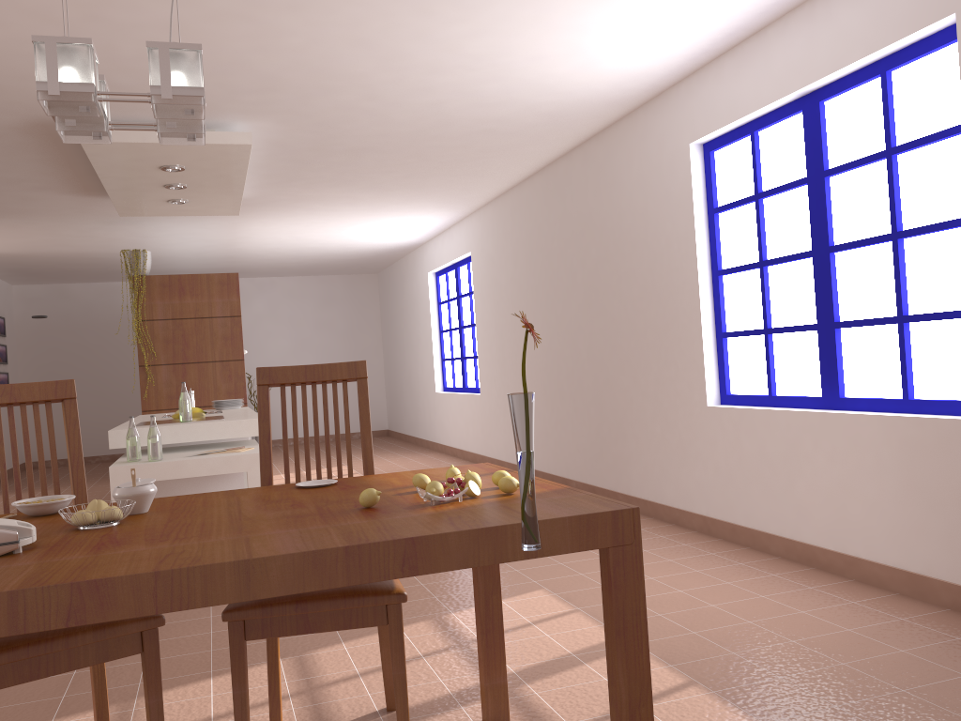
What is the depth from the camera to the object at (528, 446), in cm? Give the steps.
Edge pixels: (526, 316), (534, 550)
Actual size parallel to the image plane ≈ 35.6 cm
Apparent size = √((534 - 526)² + (550 - 316)²) = 234 px
Focal length ≈ 830 px
Depth = focal length · actual size / apparent size = 830 · 35.6 / 234 = 126.3 cm
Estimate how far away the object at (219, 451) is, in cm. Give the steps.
Edge pixels: (195, 454), (250, 448)
Actual size parallel to the image plane ≈ 29.4 cm
Apparent size = √((250 - 195)² + (454 - 448)²) = 55 px
Depth = focal length · actual size / apparent size = 830 · 29.4 / 55 = 443.7 cm
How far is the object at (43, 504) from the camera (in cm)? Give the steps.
Edge pixels: (12, 505), (75, 497)
Actual size parallel to the image plane ≈ 15.3 cm
Apparent size = √((75 - 12)² + (505 - 497)²) = 64 px
Depth = focal length · actual size / apparent size = 830 · 15.3 / 64 = 198.4 cm
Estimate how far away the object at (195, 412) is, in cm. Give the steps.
Edge pixels: (173, 413), (205, 412)
Actual size parallel to the image plane ≈ 20.4 cm
Apparent size = √((205 - 173)² + (413 - 412)²) = 32 px
Depth = focal length · actual size / apparent size = 830 · 20.4 / 32 = 529.1 cm
